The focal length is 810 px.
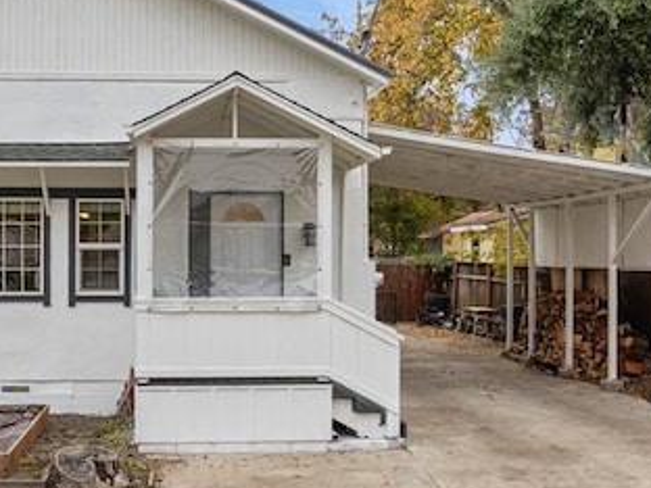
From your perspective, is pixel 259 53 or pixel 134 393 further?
pixel 259 53

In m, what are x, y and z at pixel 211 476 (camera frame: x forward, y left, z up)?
(7.00, 0.99, -2.01)

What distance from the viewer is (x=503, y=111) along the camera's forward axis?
13402 millimetres

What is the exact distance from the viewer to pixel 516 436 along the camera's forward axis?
350 inches

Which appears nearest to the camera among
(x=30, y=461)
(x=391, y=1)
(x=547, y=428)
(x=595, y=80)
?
(x=30, y=461)

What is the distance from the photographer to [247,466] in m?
7.40

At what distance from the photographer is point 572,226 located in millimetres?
13944

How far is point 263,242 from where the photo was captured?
27.9ft

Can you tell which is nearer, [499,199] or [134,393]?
[134,393]

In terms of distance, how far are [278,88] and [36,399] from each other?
463cm

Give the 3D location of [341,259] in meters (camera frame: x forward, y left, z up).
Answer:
(9.90, -0.17, -0.19)

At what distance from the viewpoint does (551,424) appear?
9.56m

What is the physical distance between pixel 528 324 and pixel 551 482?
26.8 feet

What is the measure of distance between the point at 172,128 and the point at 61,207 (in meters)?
2.03

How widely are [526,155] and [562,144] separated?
9.25 metres

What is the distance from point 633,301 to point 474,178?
332 centimetres

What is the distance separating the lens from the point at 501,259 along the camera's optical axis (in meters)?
20.6

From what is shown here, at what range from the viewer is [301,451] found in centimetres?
788

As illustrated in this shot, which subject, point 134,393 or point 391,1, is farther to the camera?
point 391,1

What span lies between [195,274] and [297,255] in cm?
107

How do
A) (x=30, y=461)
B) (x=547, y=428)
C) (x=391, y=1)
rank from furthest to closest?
(x=391, y=1) → (x=547, y=428) → (x=30, y=461)

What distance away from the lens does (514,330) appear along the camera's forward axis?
17369 millimetres

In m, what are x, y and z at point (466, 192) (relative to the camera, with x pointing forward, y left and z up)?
(14.48, -2.38, 0.89)
